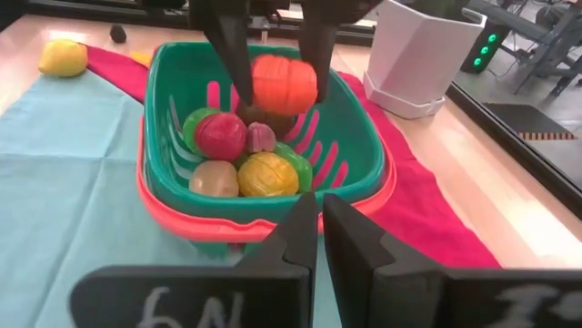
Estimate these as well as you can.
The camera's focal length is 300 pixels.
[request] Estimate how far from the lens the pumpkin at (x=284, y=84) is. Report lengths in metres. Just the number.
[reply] 0.199
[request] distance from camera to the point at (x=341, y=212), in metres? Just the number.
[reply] 0.090
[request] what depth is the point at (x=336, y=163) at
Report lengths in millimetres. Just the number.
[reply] 271
